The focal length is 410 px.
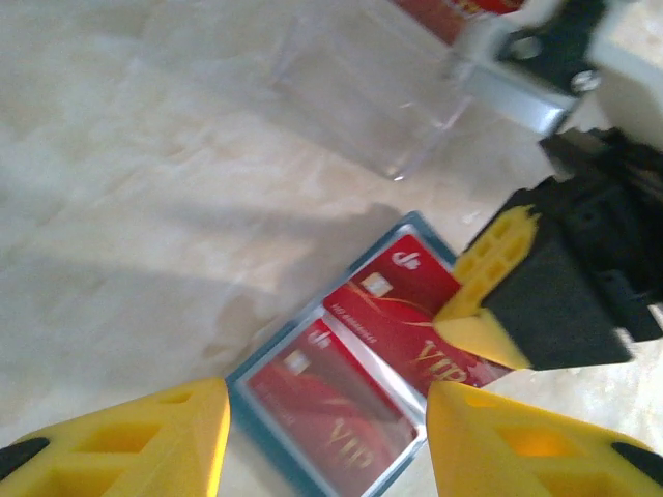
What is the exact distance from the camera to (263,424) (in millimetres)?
212

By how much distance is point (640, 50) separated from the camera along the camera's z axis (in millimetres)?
320

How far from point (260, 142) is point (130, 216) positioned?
86 millimetres

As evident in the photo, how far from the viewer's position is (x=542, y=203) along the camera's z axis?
14.9cm

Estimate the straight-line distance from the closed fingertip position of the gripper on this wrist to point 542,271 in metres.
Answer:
0.088

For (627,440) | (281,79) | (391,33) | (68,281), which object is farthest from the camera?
(391,33)

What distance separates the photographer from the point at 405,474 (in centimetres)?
22.8

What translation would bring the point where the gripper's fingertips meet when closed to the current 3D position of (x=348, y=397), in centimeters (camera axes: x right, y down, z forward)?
(1.2, 4.4, 12.7)

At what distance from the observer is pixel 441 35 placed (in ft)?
0.804

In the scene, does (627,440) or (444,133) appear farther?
(444,133)

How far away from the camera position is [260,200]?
0.787ft

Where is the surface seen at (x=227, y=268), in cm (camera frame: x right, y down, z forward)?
(-5.5, 0.9, 22.9)

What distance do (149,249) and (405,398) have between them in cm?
16.5

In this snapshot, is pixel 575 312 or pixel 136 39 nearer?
pixel 575 312

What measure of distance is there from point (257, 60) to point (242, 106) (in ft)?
0.109

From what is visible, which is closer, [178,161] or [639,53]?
[178,161]

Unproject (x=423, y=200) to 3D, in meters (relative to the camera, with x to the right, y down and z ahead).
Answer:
(0.063, -0.033, 0.260)

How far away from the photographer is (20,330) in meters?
0.204

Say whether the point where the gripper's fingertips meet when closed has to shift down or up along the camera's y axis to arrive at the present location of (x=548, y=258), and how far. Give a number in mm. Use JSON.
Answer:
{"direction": "up", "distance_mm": 32}

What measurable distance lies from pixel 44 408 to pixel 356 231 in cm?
18.9

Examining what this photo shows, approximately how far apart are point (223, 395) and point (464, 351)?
12.9 centimetres

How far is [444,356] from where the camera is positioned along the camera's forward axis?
7.43 inches

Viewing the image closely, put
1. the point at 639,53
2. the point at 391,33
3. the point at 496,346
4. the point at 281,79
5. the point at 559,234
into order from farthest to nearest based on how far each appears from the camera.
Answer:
the point at 639,53, the point at 391,33, the point at 281,79, the point at 496,346, the point at 559,234

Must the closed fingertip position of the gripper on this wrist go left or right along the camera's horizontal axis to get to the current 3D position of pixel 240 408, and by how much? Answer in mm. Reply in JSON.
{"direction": "left", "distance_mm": 45}

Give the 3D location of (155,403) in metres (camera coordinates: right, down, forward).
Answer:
(-0.032, 0.029, 0.078)

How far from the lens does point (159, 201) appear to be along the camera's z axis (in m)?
0.229

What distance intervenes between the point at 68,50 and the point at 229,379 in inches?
8.27
